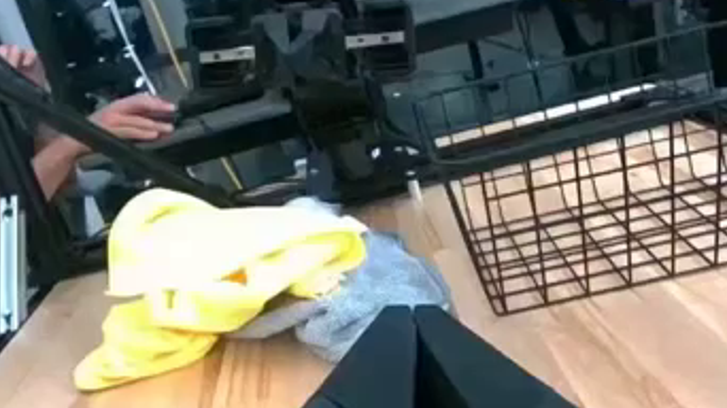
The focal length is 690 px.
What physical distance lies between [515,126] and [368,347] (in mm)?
785

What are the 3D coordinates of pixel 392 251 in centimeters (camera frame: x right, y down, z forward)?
(2.3, 3.8, 54.5)

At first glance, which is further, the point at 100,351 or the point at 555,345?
the point at 100,351

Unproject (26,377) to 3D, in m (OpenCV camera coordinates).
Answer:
(-0.279, 0.144, 0.560)

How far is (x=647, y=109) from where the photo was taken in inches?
29.76

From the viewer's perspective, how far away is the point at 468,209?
2.115 feet

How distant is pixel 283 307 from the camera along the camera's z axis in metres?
0.493

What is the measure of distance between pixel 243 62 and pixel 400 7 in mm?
143

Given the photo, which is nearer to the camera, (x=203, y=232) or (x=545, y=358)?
(x=545, y=358)

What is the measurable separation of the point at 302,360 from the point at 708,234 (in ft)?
1.008

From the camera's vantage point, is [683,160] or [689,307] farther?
[683,160]

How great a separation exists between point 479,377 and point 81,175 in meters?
0.798

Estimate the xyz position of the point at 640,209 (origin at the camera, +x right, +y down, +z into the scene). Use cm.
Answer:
(22.7, 0.5, 56.6)

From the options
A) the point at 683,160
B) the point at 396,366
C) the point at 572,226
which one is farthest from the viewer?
the point at 683,160

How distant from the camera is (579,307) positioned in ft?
1.493

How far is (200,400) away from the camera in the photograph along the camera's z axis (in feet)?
1.510

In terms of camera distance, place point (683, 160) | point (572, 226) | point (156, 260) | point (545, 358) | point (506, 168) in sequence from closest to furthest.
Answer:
point (545, 358) → point (156, 260) → point (572, 226) → point (683, 160) → point (506, 168)

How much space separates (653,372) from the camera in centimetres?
37.7

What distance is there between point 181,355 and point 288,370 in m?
0.092

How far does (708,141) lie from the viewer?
2.187 ft

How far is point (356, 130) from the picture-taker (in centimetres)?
74.0

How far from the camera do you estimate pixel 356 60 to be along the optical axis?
608mm

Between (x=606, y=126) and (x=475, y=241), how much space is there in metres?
0.139
